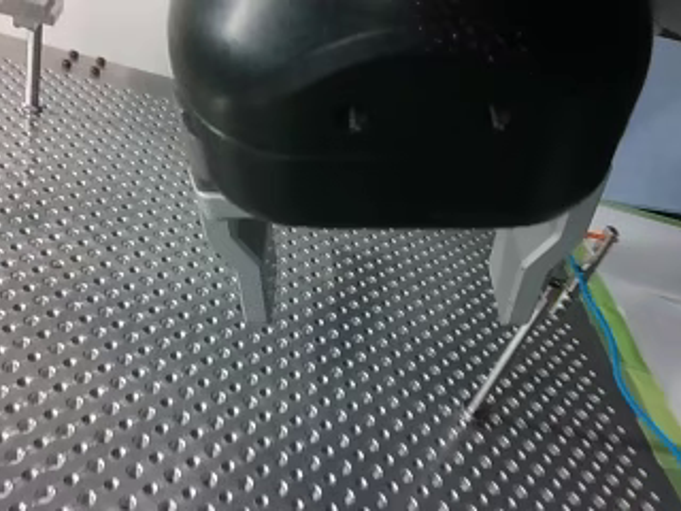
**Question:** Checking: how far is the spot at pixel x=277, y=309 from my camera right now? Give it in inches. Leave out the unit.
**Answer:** 19.3

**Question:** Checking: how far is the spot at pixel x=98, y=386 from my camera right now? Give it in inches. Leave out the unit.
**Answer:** 15.0

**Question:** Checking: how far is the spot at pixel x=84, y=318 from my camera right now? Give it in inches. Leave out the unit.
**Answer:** 16.6

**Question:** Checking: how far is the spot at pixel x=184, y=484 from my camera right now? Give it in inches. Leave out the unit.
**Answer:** 13.7

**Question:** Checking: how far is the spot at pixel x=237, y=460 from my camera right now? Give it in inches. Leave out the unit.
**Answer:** 14.5

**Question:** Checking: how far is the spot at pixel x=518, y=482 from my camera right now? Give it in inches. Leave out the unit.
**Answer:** 16.6

